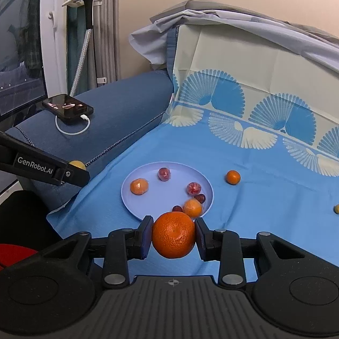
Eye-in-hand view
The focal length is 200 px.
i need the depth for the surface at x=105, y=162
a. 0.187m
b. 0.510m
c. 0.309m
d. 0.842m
b.
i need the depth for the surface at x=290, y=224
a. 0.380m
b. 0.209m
a.
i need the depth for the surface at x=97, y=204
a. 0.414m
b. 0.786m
a.
